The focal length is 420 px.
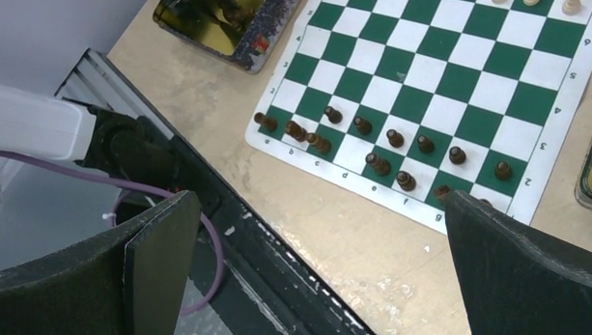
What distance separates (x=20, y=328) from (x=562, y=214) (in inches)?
15.99

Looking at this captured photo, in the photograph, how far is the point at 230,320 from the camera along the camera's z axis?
480 millimetres

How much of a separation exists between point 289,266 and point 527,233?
0.388m

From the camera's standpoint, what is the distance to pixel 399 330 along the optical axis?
40.3cm

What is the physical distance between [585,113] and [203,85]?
17.99 inches

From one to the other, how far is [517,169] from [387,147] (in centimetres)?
13.0

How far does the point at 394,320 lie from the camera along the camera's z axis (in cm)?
40.7

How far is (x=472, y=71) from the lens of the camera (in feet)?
1.380

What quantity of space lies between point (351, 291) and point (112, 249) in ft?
1.209

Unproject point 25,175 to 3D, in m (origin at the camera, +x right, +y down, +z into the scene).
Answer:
(-0.441, 0.012, 0.714)

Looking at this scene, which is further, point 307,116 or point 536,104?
point 307,116

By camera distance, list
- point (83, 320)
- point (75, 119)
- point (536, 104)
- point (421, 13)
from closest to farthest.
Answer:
1. point (83, 320)
2. point (536, 104)
3. point (75, 119)
4. point (421, 13)

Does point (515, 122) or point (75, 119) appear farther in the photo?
point (75, 119)

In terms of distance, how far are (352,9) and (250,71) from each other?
0.150 m

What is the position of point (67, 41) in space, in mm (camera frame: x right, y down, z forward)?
(-364, -200, 685)

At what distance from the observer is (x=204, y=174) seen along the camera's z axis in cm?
54.6

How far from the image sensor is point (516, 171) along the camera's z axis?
1.257 ft

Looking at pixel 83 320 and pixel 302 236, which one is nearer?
pixel 83 320

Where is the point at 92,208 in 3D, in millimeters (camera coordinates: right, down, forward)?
(-294, 58, 629)

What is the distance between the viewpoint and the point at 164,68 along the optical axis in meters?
0.629

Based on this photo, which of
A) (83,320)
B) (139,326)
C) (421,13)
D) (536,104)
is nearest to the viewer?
(83,320)

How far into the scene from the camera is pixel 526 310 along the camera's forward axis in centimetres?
8.7

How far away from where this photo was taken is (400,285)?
411mm
